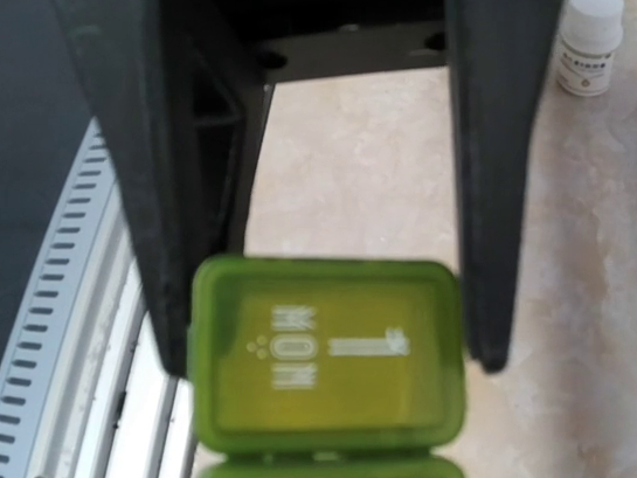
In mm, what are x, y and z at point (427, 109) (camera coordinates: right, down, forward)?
(64, -76, 344)

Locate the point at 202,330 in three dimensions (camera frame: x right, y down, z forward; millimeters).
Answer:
(-17, 13, 84)

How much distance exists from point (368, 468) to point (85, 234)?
31.0cm

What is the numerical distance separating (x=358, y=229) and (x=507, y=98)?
0.777 ft

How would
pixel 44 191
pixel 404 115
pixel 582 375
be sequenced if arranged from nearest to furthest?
1. pixel 582 375
2. pixel 404 115
3. pixel 44 191

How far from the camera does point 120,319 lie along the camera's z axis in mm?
314

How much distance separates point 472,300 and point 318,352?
23mm

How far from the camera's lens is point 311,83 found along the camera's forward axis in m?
0.376

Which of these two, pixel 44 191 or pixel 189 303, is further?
pixel 44 191

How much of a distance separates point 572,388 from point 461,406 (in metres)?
0.189

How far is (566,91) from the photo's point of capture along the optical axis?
1.079ft

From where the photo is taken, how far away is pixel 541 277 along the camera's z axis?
0.277m

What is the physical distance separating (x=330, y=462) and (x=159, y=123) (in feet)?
0.181

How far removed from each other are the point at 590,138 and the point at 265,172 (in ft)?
0.608

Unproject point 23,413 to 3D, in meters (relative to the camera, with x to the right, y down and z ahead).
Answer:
(-0.161, 0.095, 0.298)

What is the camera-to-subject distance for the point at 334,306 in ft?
0.284

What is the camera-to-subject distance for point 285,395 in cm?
8.2

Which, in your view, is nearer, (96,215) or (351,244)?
(351,244)

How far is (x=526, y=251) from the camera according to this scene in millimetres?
285

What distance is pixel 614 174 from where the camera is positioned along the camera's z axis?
0.295 metres

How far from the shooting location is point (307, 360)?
0.276 feet

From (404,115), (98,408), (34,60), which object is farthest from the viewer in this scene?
(34,60)

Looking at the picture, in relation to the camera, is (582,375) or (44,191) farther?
(44,191)
